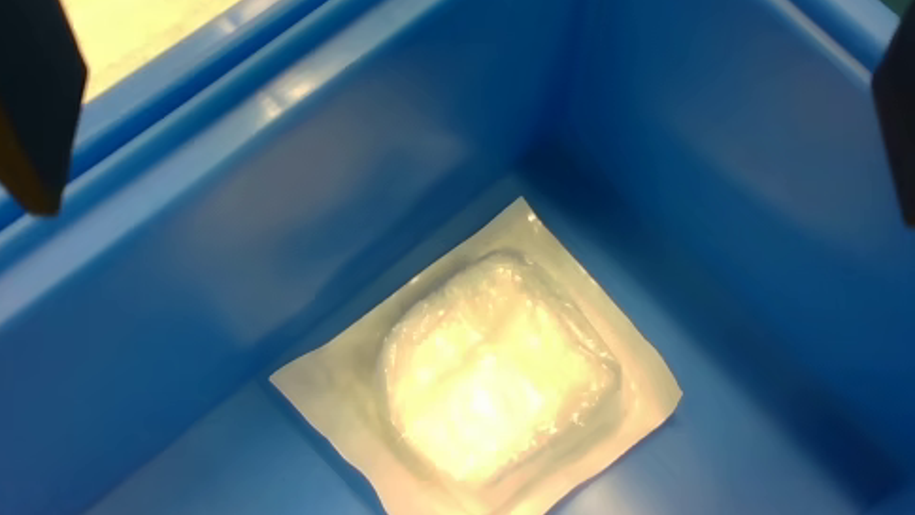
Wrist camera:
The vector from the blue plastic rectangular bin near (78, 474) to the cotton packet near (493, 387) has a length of 10.1 centimetres.
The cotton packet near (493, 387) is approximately 8.1 centimetres in width.
